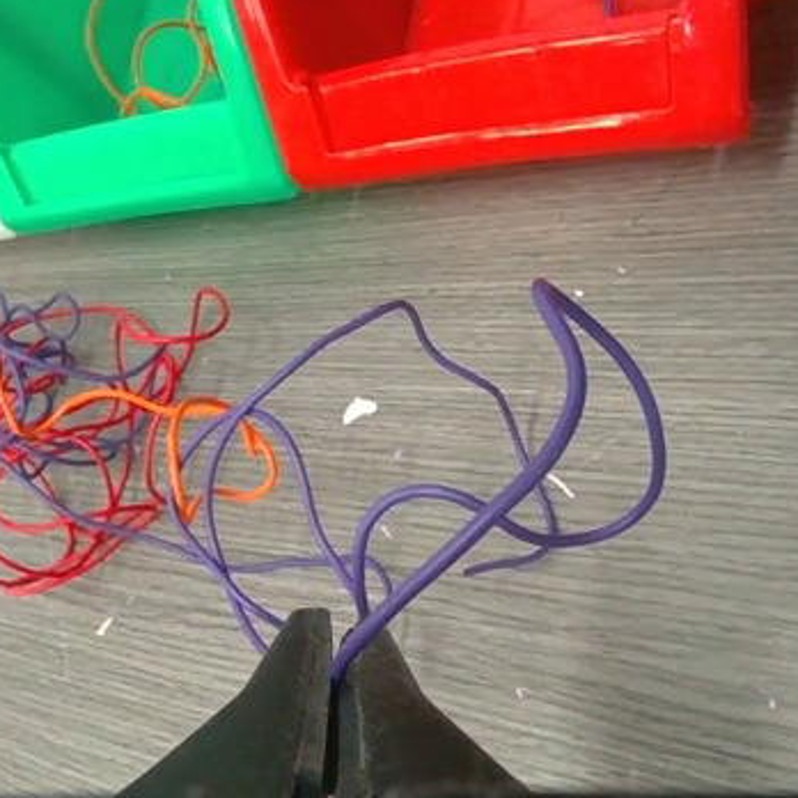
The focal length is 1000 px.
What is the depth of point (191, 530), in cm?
30.4
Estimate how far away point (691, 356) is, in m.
0.235
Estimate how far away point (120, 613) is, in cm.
30.9
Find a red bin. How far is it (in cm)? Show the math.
Location: (448, 63)
Endpoints: (255, 71), (746, 71)
Size in the image = 746 - 255 = 491 px
Physical size ≈ 12.0 cm
Distance = focal length × physical size / size in the image = 1000 × 12.0 / 491 = 24.4 cm
